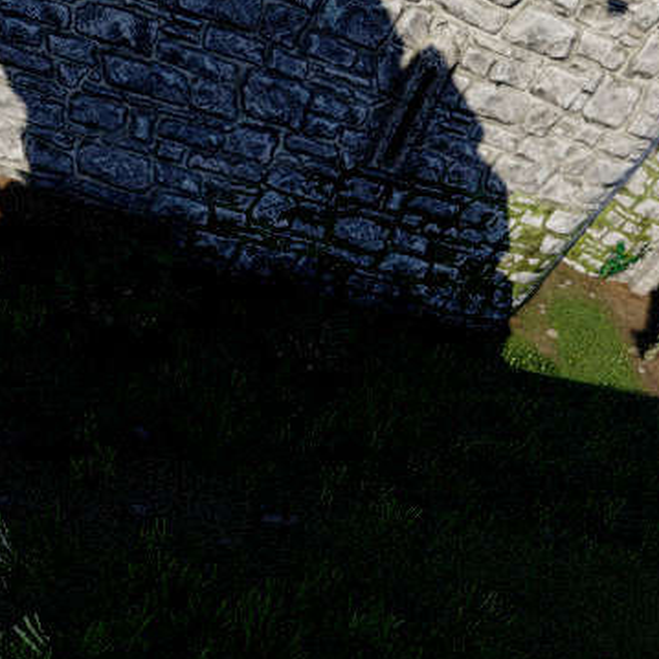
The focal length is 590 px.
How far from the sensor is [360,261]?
518 inches

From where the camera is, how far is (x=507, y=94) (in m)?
10.9

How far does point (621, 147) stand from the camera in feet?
39.3

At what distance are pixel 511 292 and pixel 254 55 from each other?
315 inches

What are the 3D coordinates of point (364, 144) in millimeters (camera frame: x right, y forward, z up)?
(610, 11222, 3387)

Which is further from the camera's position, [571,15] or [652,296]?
[652,296]

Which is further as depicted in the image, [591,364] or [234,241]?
[591,364]

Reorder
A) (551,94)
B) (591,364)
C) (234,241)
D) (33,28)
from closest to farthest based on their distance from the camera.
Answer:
(33,28)
(551,94)
(234,241)
(591,364)

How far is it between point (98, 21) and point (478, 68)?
6224 mm

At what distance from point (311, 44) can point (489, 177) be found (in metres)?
4.38

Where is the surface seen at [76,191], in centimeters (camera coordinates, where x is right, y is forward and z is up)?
(-482, 1113, 256)

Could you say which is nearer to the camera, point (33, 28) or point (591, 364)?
point (33, 28)

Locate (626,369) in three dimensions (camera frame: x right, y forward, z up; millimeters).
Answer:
(8191, 16622, -1189)

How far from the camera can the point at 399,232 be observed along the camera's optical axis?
41.7 feet

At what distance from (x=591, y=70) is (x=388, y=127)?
3625mm

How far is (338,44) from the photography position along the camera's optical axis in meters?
9.97

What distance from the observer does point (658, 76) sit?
11.1 meters

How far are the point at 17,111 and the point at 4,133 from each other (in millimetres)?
509

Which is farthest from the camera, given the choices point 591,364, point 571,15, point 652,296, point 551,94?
point 652,296

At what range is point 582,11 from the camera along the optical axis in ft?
33.2

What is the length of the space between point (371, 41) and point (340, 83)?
81 centimetres

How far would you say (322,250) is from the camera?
1280 cm

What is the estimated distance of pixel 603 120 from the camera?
11.5 m
